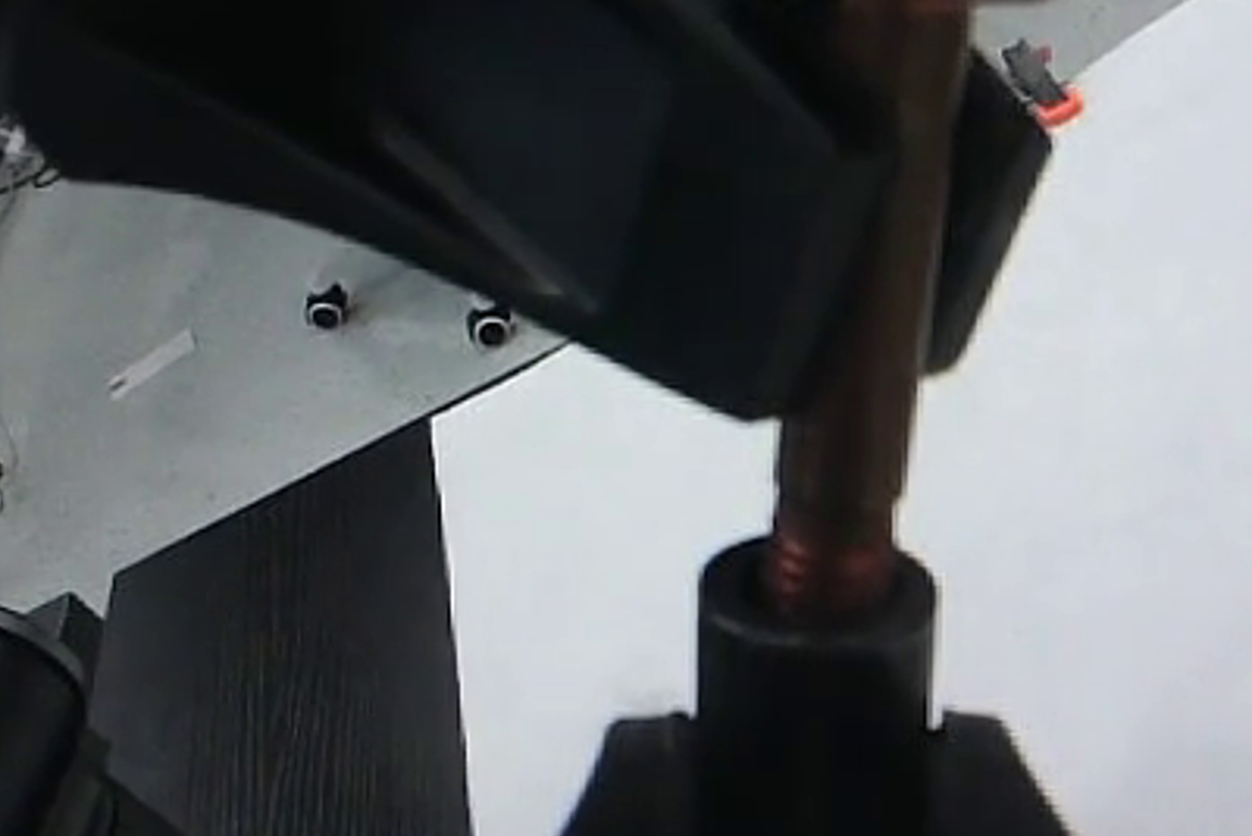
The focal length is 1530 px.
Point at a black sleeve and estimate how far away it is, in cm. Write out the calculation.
Pixel: (809, 768)
Opposite edges: (696, 779), (924, 797)
Span in pixels = sqrt((924 - 696)^2 + (797 - 779)^2) = 229 px
Real span ≈ 1.6 cm
Depth = focal length * real span / span in pixels = 1530 * 1.6 / 229 = 10.7 cm
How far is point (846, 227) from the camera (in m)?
0.098
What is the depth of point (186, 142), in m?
0.119
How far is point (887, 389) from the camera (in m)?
0.102
